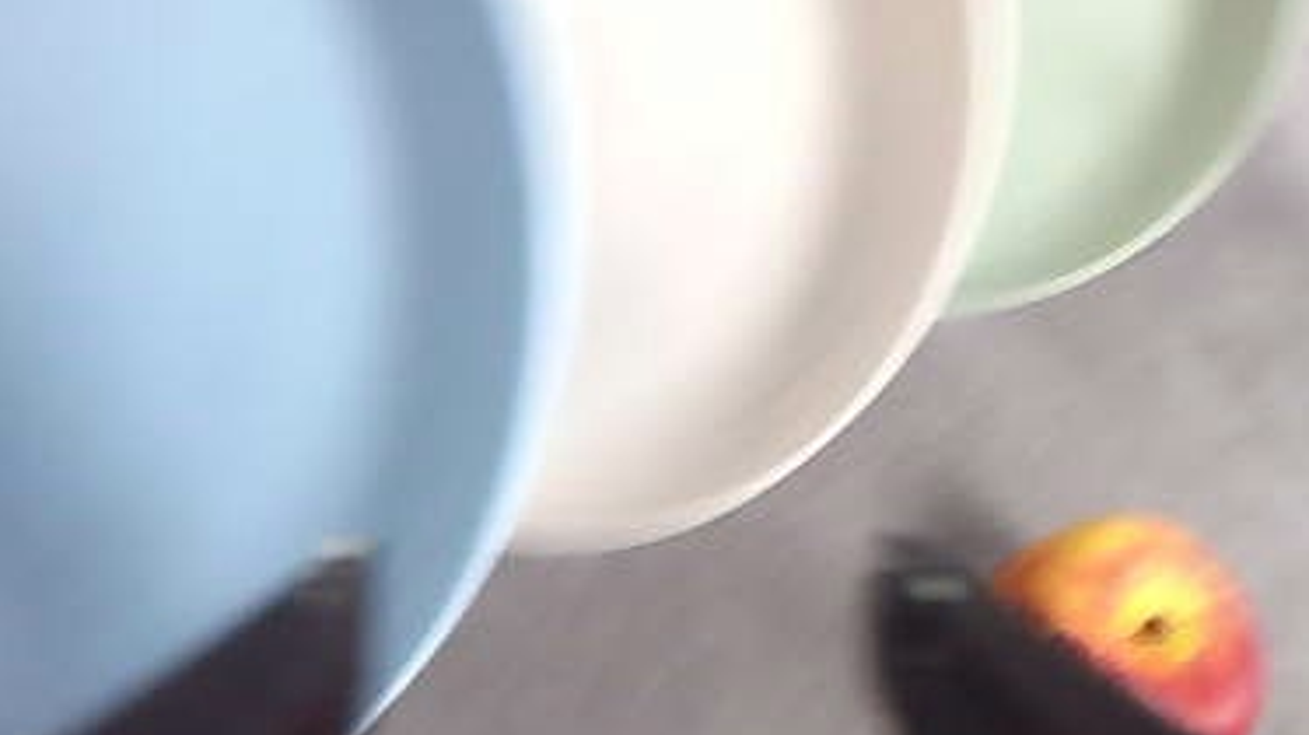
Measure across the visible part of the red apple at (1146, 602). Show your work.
Physical size ≈ 6.5 cm
Edge pixels: (1055, 533), (1264, 692)
Apparent size = sqrt((1264 - 1055)^2 + (692 - 533)^2) = 263 px
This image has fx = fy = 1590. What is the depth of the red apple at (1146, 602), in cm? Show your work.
Depth = focal length * physical size / apparent size = 1590 * 6.5 / 263 = 39.3 cm
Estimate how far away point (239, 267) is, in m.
0.278
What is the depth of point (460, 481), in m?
0.237
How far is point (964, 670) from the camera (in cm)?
10.7
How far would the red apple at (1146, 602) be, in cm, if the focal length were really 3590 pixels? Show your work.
Depth = focal length * physical size / apparent size = 3590 * 6.5 / 263 = 88.7 cm
